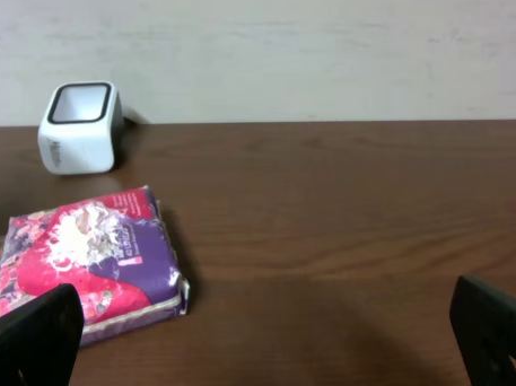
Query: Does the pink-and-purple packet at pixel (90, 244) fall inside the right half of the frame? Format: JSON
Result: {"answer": "no"}
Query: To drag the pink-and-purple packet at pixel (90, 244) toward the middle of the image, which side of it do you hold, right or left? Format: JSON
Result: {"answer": "right"}
